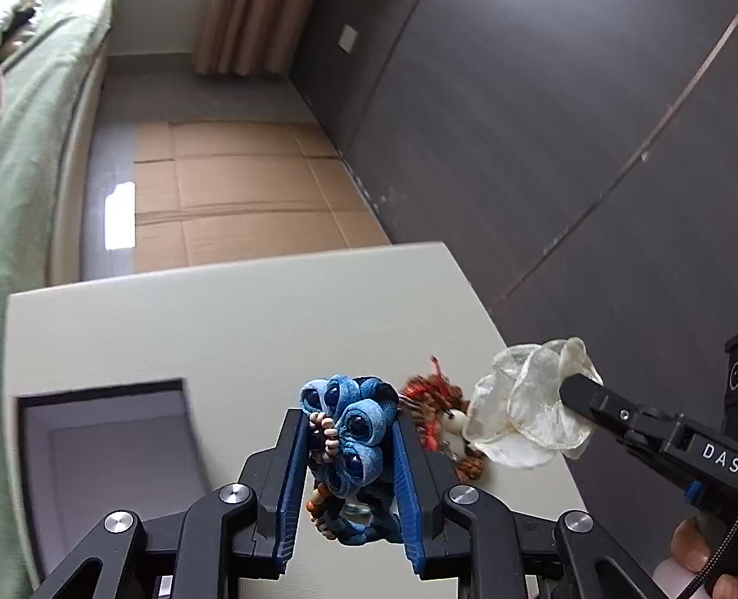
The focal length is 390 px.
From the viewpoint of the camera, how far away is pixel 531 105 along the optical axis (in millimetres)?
642

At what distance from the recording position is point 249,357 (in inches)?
10.55

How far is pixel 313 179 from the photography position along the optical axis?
1.14 metres

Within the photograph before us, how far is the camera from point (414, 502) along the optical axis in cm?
7.7

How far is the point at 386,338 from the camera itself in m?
0.33

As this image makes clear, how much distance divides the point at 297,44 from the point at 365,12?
532 mm

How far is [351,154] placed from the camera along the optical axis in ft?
3.95

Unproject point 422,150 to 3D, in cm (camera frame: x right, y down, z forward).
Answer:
(14.0, -38.1, 92.7)

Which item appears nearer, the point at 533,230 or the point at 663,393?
the point at 663,393

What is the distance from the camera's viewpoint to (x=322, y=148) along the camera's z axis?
4.131 feet

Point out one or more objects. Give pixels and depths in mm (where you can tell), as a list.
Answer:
- open black jewelry box (105, 475): 176 mm
- blue fabric flower ornament (353, 431)
- white table (249, 324): 283 mm
- dark wall (563, 105): 585 mm

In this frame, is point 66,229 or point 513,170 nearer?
point 66,229

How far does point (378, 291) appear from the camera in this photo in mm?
352

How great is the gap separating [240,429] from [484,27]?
0.90 meters

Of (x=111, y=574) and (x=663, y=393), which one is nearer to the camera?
(x=111, y=574)

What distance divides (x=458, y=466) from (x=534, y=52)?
748 millimetres

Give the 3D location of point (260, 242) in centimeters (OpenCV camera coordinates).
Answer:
(-26.3, -14.0, 91.1)

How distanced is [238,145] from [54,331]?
1.06 metres
